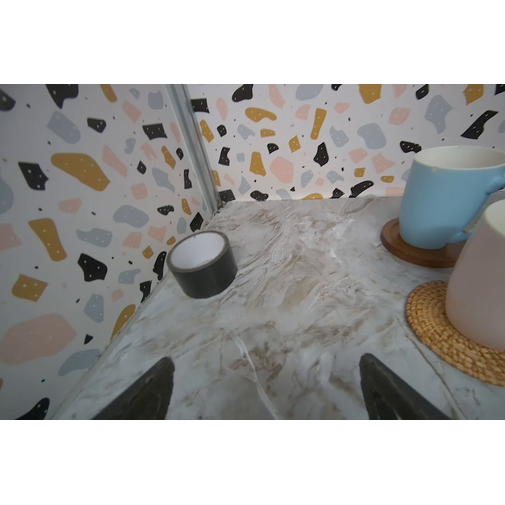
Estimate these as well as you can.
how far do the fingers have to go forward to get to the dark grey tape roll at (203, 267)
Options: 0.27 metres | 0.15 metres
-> 0.15 metres
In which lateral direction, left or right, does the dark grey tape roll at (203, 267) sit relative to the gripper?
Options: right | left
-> left
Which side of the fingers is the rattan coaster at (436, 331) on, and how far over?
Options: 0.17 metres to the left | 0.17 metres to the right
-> 0.17 metres to the right
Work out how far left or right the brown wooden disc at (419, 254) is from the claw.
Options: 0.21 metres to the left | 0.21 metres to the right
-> 0.21 metres to the right
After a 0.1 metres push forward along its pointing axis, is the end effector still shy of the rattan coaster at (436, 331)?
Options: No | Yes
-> No
